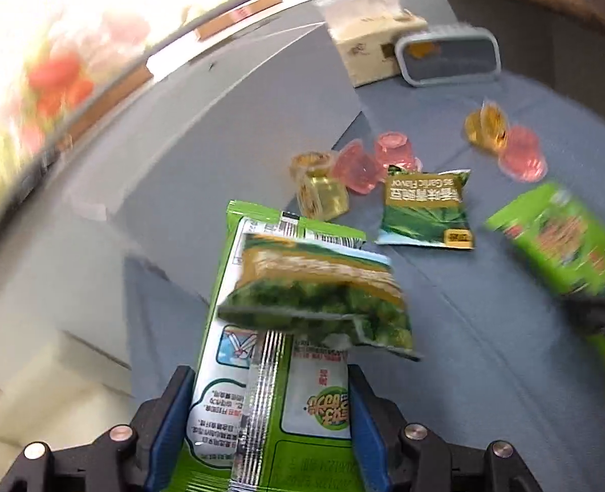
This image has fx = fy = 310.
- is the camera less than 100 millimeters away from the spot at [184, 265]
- no
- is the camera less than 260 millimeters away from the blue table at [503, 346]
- yes
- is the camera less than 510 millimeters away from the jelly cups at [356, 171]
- yes
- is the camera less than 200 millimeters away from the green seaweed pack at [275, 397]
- yes
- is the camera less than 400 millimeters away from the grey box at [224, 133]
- yes
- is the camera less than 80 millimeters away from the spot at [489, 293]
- no
